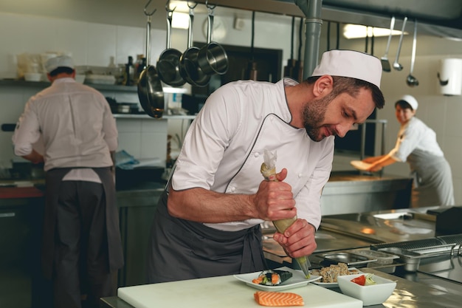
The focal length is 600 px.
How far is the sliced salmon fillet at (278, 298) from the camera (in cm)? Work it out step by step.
Edge pixels: (254, 298), (303, 300)
Real span ≈ 12.3 cm
Span in pixels = √((303 - 254)² + (300 - 298)²) = 49 px
Depth = focal length · real span / span in pixels = 600 · 12.3 / 49 = 150.6 cm
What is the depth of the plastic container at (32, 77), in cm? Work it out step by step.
Edge pixels: (24, 76), (41, 77)
Real span ≈ 13.9 cm
Span in pixels = √((41 - 24)² + (77 - 76)²) = 17 px
Depth = focal length · real span / span in pixels = 600 · 13.9 / 17 = 490.6 cm
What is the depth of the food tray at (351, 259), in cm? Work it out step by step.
Edge pixels: (319, 255), (376, 260)
Real span ≈ 21.1 cm
Span in pixels = √((376 - 319)² + (260 - 255)²) = 57 px
Depth = focal length · real span / span in pixels = 600 · 21.1 / 57 = 222.1 cm
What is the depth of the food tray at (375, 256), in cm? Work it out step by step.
Edge pixels: (351, 250), (393, 261)
Real span ≈ 16.2 cm
Span in pixels = √((393 - 351)² + (261 - 250)²) = 43 px
Depth = focal length · real span / span in pixels = 600 · 16.2 / 43 = 226.0 cm
